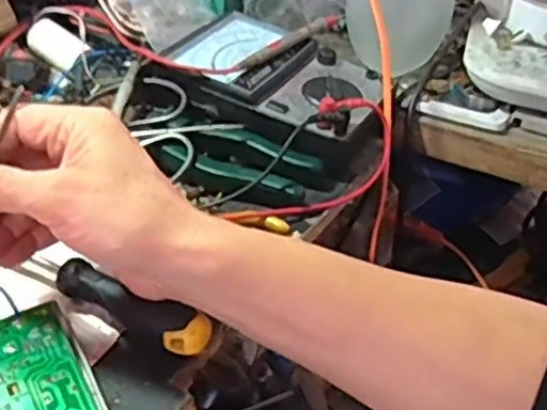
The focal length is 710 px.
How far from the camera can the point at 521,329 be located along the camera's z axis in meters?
0.342

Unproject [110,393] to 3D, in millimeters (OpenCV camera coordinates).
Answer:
(-86, 100, 378)

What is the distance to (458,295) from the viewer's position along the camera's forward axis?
345 millimetres

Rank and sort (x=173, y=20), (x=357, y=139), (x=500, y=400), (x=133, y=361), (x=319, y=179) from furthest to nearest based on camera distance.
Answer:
(x=173, y=20) > (x=357, y=139) > (x=319, y=179) > (x=133, y=361) > (x=500, y=400)

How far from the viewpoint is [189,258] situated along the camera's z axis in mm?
345

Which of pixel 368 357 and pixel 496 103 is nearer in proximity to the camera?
pixel 368 357

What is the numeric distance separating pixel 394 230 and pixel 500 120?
0.146 m

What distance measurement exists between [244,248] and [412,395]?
0.364 ft

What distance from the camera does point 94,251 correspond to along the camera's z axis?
13.55 inches

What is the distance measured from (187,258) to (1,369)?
113mm

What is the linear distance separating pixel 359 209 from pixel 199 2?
0.239 metres

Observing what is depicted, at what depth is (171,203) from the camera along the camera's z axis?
1.164 ft

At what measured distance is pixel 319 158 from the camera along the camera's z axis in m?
0.503

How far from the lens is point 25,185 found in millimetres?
343

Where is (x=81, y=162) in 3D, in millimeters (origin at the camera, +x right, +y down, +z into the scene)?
(-95, -21, 353)

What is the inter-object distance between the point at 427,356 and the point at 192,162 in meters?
0.229

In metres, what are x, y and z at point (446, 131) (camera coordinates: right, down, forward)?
(0.139, -0.059, 0.566)

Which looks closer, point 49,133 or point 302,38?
point 49,133

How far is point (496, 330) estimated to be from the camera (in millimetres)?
340

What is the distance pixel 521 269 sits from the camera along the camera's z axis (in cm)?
90.9

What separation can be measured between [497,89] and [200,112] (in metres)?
0.231

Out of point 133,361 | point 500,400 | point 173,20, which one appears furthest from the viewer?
point 173,20
